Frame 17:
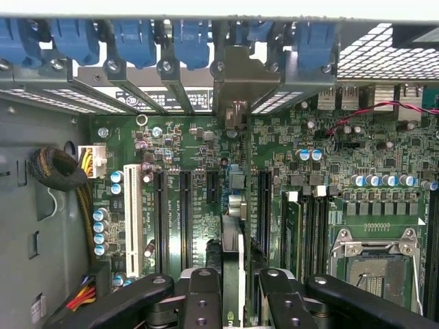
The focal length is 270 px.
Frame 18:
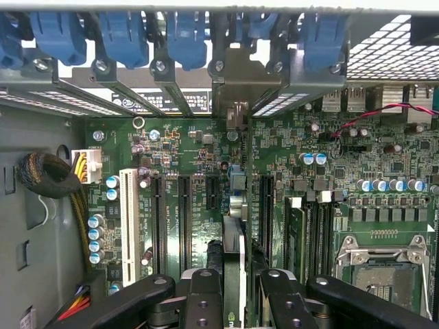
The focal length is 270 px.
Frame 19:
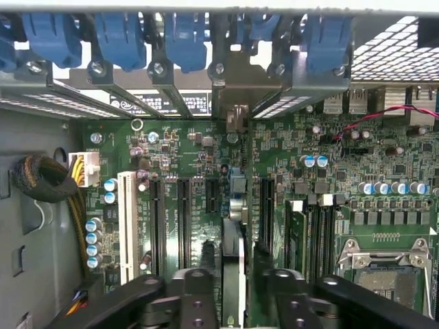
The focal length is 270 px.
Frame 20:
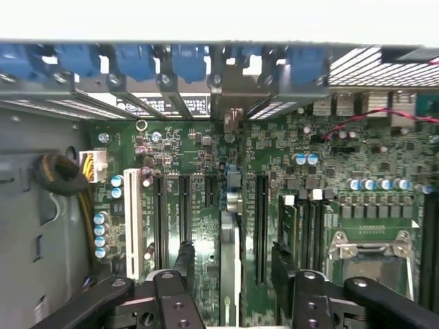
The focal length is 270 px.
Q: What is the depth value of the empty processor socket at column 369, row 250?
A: Maybe 22.5 cm.
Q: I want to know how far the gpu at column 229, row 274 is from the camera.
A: Somewhere near 15.2 cm.
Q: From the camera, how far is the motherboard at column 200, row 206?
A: About 22.0 cm from the camera.
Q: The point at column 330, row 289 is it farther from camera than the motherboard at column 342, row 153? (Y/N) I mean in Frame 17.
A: N
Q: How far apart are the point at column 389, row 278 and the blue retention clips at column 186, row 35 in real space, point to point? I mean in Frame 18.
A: Roughly 23.5 cm.
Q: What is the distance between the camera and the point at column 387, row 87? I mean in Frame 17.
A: 18.4 cm from the camera.
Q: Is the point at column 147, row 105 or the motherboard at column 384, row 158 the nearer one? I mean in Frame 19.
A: The point at column 147, row 105 sits closer.
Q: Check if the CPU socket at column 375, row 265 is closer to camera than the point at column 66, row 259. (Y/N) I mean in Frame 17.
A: N
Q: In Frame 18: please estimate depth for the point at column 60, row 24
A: 7.7 cm or so.
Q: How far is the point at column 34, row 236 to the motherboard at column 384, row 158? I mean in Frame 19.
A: roughly 24.4 cm
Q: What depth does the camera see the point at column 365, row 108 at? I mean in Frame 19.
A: 18.7 cm.
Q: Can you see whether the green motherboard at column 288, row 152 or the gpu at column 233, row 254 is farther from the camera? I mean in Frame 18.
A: The green motherboard, it's more distant.
